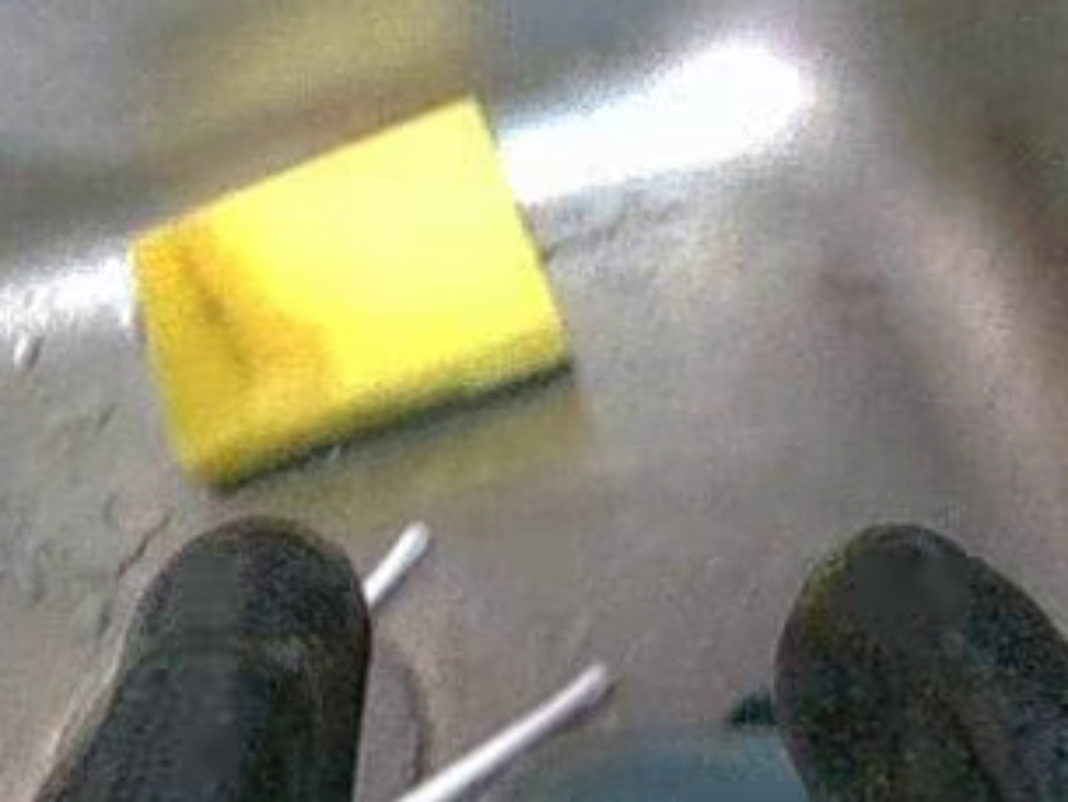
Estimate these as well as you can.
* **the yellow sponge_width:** 9 cm
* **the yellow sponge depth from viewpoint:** 31 cm
